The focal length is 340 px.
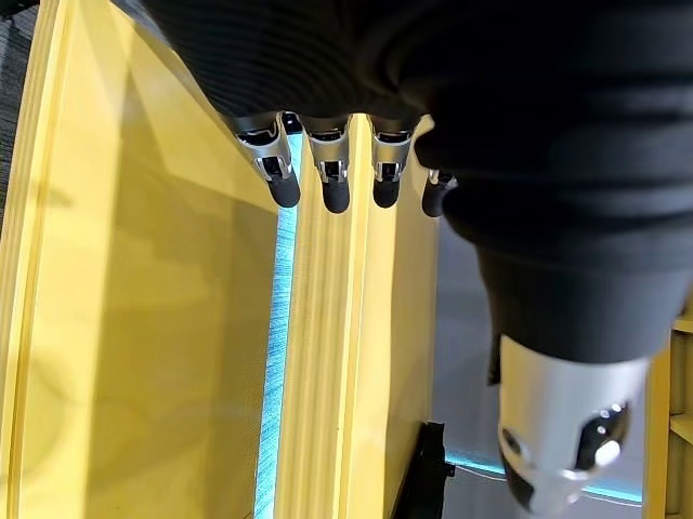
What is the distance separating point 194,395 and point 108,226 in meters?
0.258

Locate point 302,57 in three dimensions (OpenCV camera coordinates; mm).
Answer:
(-10, -44, 68)

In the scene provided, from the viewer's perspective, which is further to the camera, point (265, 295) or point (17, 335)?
point (265, 295)

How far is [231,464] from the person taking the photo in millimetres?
570

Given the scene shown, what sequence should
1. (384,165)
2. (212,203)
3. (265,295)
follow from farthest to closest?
(265,295), (212,203), (384,165)

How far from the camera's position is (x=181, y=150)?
456 millimetres

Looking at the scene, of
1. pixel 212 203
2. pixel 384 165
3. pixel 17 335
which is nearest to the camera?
pixel 384 165

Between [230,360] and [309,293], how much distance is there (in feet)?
1.441

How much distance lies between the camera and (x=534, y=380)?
0.067 metres

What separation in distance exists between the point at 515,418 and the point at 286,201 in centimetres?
12.0

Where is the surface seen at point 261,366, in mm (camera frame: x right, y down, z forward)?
(-176, 165, 644)

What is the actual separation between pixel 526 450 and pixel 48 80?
460 mm

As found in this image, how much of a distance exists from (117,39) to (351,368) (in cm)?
45.3

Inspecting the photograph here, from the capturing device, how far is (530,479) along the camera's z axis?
0.254 ft

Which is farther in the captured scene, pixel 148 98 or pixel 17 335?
pixel 148 98

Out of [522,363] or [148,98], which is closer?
[522,363]

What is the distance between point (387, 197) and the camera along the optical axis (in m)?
0.151

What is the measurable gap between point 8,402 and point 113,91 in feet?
1.064

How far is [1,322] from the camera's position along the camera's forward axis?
0.948 feet

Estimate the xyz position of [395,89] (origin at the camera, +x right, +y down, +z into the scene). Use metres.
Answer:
(0.008, -0.036, 0.065)

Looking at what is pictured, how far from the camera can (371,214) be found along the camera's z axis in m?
0.192

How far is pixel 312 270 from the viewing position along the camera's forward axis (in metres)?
0.178

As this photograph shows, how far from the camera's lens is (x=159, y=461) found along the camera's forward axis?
0.439 m
